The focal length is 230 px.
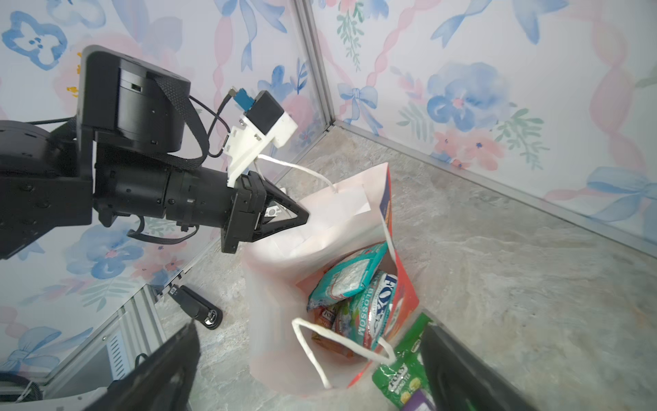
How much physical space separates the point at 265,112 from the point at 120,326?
2.190 ft

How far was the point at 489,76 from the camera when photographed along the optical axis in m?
0.402

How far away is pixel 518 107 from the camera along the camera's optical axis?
400 mm

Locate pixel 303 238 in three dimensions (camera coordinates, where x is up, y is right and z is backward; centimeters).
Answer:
(-4.2, -1.1, -31.4)

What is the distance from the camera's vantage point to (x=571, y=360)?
0.330 meters

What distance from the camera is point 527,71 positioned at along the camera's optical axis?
1.189 ft

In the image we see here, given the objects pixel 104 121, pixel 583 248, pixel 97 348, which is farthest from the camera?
pixel 97 348

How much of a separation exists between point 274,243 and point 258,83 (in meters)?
0.458

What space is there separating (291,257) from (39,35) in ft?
1.538

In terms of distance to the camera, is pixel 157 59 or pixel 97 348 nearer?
pixel 157 59

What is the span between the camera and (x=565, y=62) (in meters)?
0.329

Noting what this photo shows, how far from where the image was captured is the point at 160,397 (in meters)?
0.068

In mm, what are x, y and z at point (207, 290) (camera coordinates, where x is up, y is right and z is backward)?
(-194, -249, -561)

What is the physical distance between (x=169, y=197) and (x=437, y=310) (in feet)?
1.450

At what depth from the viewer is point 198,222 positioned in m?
0.233

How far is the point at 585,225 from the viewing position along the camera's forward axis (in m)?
0.418

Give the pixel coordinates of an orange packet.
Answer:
[334, 347]

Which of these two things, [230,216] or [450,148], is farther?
[450,148]
